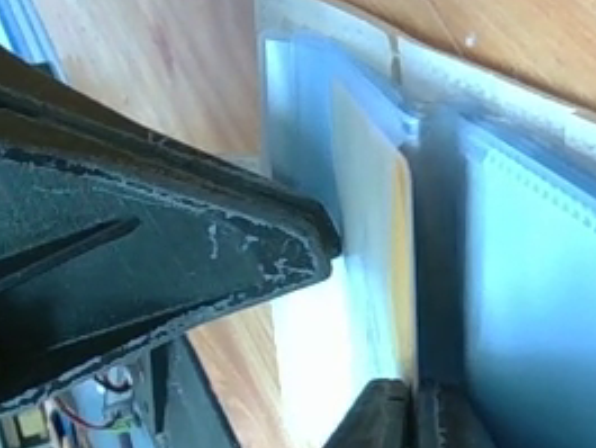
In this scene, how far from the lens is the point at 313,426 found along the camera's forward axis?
0.789 feet

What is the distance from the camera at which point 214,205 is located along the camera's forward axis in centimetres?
17.3

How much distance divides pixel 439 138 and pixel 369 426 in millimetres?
45

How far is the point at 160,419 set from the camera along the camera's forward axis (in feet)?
1.36

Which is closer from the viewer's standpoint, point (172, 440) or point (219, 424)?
point (219, 424)

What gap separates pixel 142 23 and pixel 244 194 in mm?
152

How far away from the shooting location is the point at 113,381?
1.523 ft

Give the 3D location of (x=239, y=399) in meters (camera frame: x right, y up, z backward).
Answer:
(-0.018, -0.057, -0.312)

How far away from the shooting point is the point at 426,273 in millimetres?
148

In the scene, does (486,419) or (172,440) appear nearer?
(486,419)

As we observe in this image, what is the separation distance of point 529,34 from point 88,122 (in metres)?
0.09

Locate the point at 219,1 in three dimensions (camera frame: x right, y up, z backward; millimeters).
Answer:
(-18, 52, -235)

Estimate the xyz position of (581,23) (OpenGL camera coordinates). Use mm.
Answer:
(33, 23, -111)

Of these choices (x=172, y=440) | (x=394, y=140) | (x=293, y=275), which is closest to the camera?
(x=394, y=140)

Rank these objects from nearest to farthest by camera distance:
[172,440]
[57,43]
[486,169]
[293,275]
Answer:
1. [486,169]
2. [293,275]
3. [172,440]
4. [57,43]

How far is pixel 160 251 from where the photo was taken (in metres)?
0.18

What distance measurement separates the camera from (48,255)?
0.18 m

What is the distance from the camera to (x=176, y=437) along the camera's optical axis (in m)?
0.41

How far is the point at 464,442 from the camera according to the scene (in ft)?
0.35

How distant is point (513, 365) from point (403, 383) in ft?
0.06

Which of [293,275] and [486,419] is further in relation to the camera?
[293,275]
